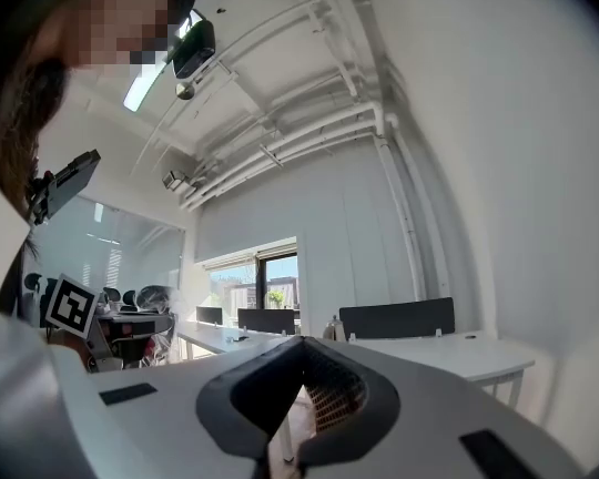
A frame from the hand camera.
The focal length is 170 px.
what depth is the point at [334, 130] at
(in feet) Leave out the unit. 5
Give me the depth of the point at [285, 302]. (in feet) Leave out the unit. 7
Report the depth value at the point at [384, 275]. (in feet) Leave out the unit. 4
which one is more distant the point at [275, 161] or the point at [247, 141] point at [247, 141]
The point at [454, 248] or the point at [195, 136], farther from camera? point at [195, 136]
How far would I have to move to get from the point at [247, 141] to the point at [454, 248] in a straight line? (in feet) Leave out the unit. 10
